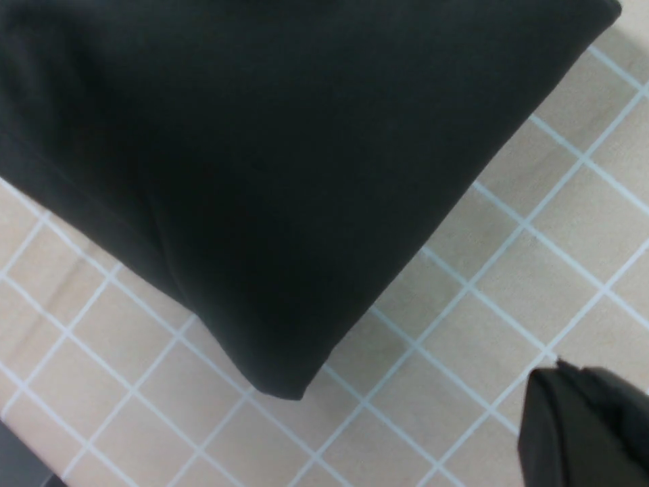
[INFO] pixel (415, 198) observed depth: 28 cm
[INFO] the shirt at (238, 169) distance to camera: 30 cm
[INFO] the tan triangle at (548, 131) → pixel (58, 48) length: No tan triangle in this image
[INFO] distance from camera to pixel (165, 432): 33 cm
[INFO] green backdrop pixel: Not in view
